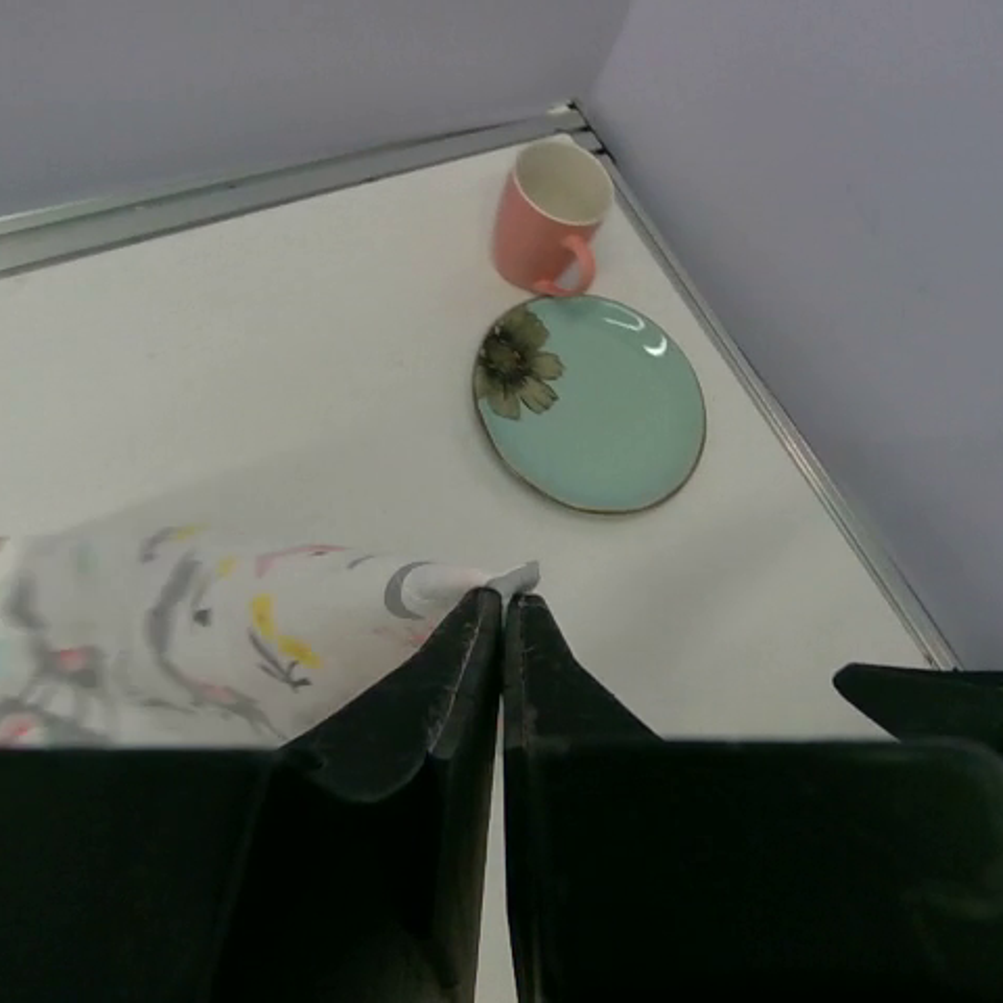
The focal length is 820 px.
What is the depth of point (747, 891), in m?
0.03
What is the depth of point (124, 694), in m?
0.49
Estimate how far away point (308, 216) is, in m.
0.66
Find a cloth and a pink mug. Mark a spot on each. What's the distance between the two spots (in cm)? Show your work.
Cloth: at (28, 638), depth ≈ 48.7 cm
Pink mug: at (556, 199), depth ≈ 66.5 cm
Offset across the image ≈ 46.3 cm
Depth offset = 66.5 − 48.7 = 17.8 cm
Distance = √(offset across the image² + depth offset²) = √(46.3² + 17.8²) = 49.6 cm
